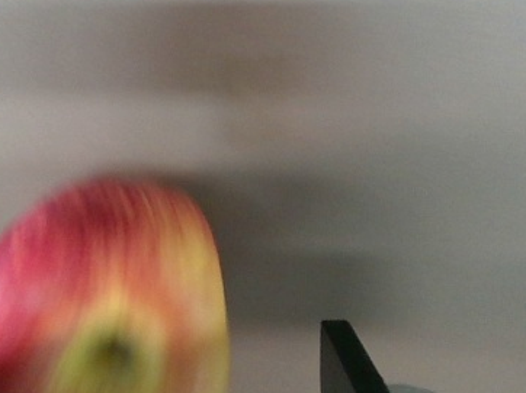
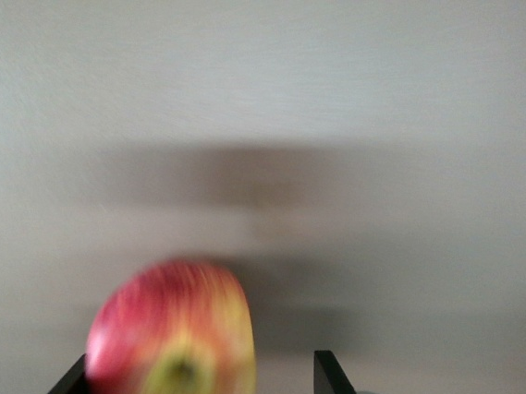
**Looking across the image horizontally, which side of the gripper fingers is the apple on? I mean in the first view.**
left

